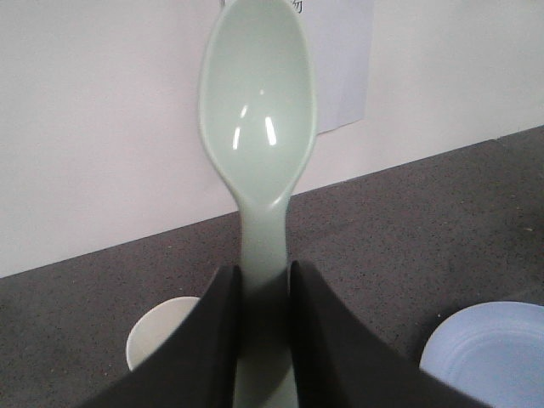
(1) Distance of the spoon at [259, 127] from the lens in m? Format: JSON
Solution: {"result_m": 0.129}
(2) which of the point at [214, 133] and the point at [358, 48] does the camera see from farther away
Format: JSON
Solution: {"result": "point at [358, 48]"}
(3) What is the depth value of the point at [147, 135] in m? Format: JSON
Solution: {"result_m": 0.549}
